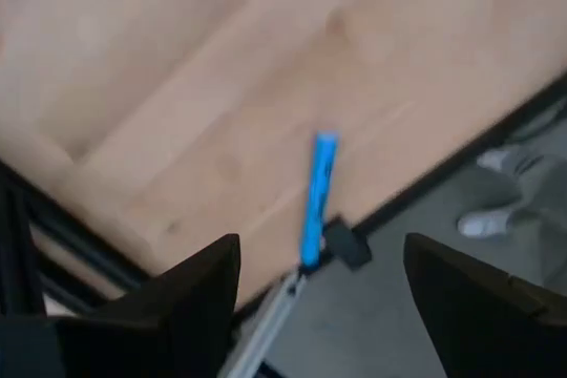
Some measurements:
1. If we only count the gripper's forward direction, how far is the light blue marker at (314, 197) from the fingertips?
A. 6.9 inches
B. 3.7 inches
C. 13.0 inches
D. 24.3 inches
A
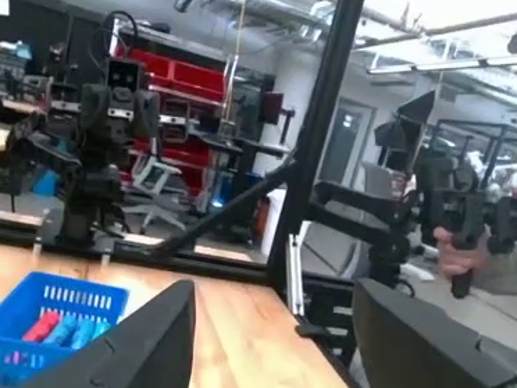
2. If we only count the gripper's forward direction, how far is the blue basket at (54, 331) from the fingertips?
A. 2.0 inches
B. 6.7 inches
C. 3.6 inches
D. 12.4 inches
D
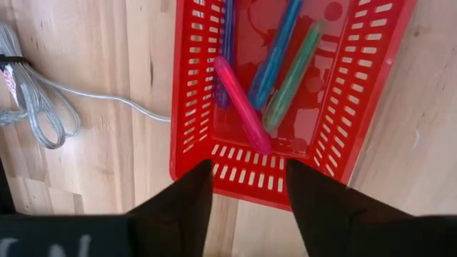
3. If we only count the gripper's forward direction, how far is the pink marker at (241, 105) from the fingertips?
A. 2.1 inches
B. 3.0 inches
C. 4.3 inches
B
